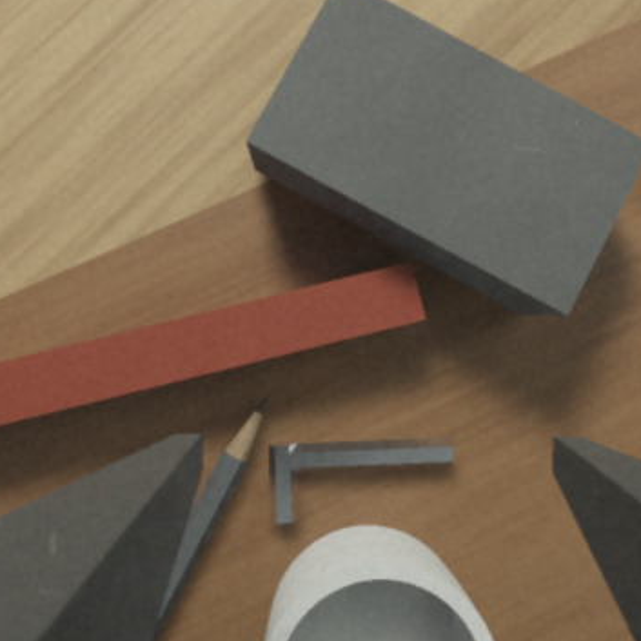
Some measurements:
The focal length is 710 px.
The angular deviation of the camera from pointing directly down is 2 deg.
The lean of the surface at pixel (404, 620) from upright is 90 deg.
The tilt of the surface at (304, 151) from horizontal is 0 deg.
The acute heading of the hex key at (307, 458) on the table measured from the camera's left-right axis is 2 deg.
